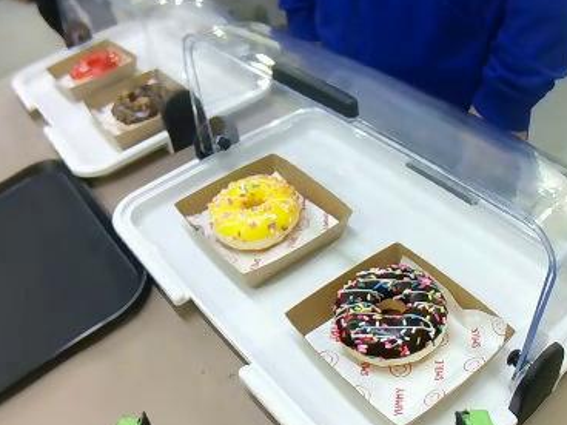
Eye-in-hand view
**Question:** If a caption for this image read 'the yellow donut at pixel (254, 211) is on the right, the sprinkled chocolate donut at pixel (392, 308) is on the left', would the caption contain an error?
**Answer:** yes

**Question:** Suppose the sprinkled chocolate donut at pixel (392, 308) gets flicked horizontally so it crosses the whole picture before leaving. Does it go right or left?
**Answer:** left

